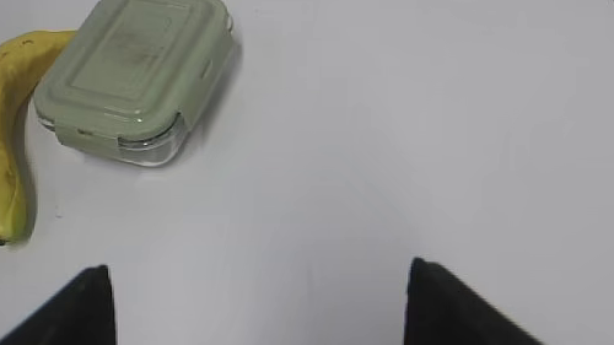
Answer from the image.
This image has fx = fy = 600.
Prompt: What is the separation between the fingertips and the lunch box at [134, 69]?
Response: Estimated at 0.305 m.

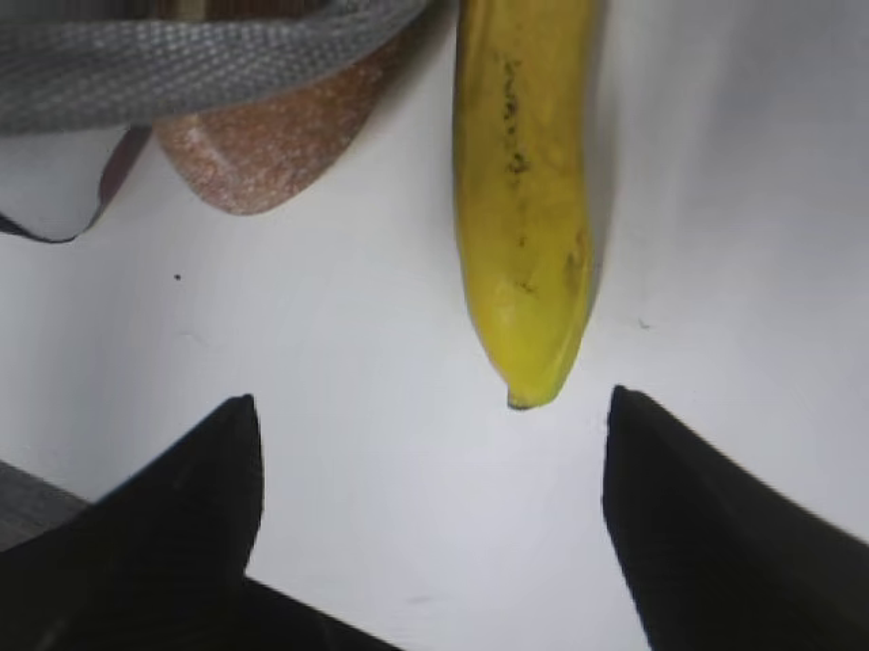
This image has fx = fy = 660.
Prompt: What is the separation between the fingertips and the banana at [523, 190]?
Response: Estimated at 0.086 m.

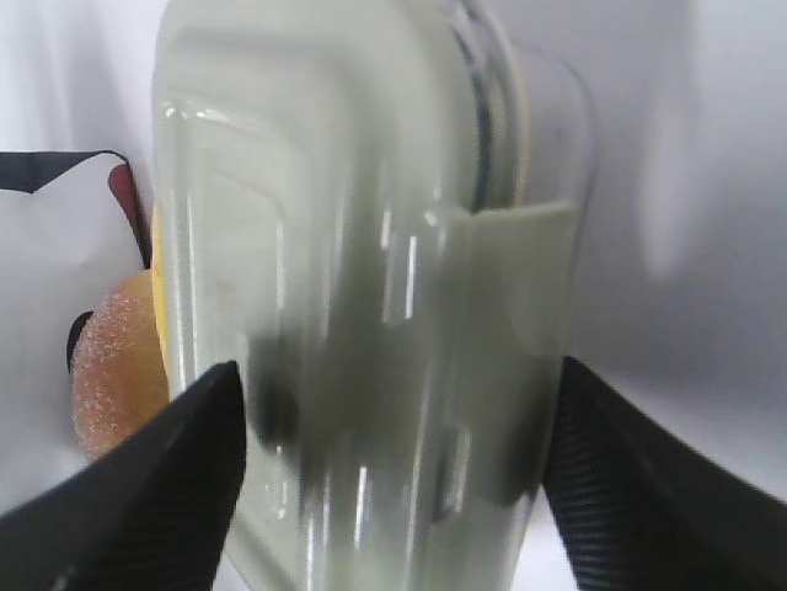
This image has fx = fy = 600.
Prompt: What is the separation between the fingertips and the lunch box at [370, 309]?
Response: Estimated at 0.040 m.

